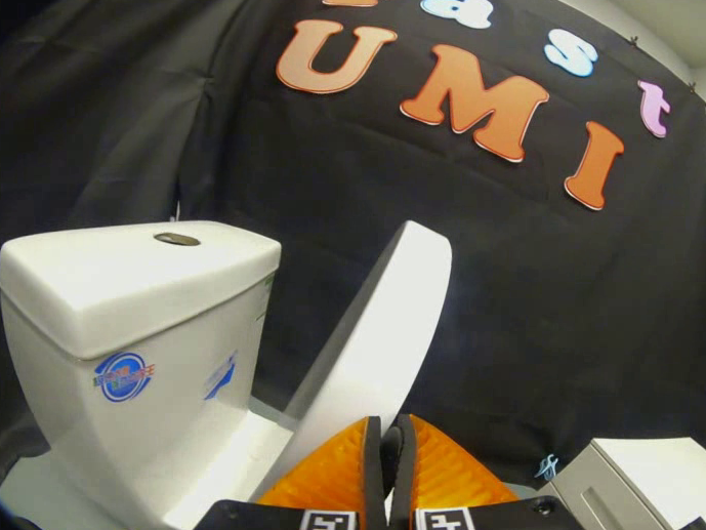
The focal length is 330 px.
In this image, the depth of point (542, 394) is roughly 1027 mm.
As the crow flies, point (359, 288) to point (542, 394) is 854 mm.
The camera sees point (572, 384) at a depth of 993 mm.
The distance from point (389, 228) to point (572, 384) is 989 mm.
Point (512, 299) has a depth from the camera of 987 mm.
